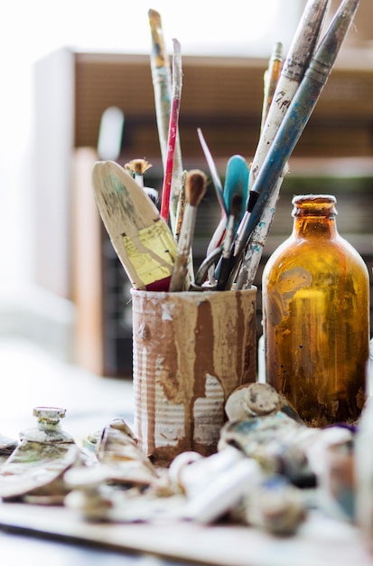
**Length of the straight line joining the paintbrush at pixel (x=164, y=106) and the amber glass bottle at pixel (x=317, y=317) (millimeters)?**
The distance from the paintbrush at pixel (x=164, y=106) to the amber glass bottle at pixel (x=317, y=317) is 185 mm.

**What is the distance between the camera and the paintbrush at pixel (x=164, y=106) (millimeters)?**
The image puts the paintbrush at pixel (x=164, y=106) at a depth of 853 mm.

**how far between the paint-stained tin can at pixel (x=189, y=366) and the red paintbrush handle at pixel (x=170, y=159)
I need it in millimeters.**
The direct distance between the paint-stained tin can at pixel (x=189, y=366) and the red paintbrush handle at pixel (x=170, y=159) works out to 143 mm.

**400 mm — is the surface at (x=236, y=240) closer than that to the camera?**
no

